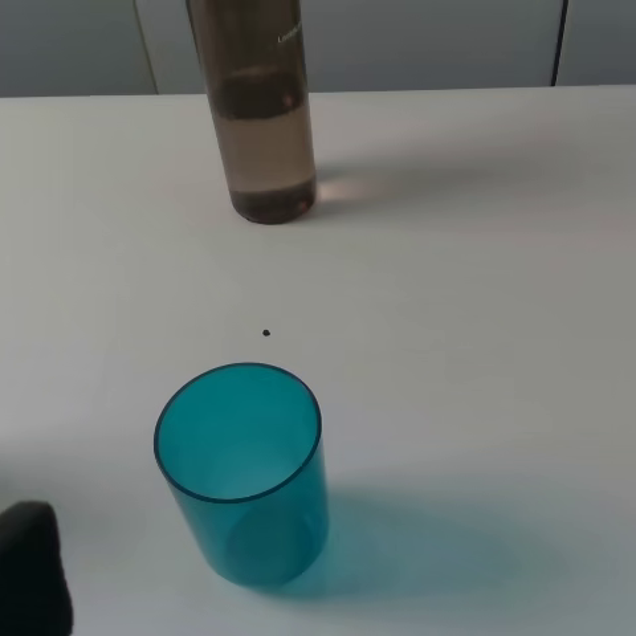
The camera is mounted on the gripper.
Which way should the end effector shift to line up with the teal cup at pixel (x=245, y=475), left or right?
My answer: left.
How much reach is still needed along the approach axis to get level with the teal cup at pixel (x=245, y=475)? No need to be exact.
Looks like 10 inches.
